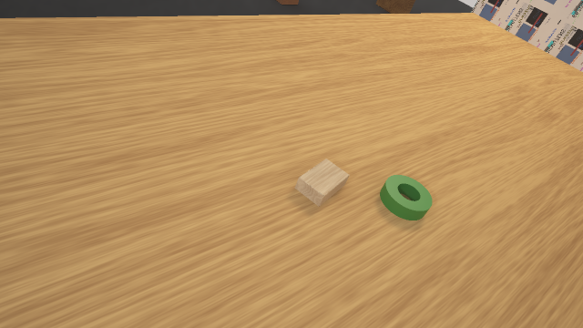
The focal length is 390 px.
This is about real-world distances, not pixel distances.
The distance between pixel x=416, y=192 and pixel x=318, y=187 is 15 cm.
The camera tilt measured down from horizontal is 39 deg.
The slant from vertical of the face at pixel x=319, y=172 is 90 deg.
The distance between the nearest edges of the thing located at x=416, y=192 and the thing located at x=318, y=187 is 5 cm.
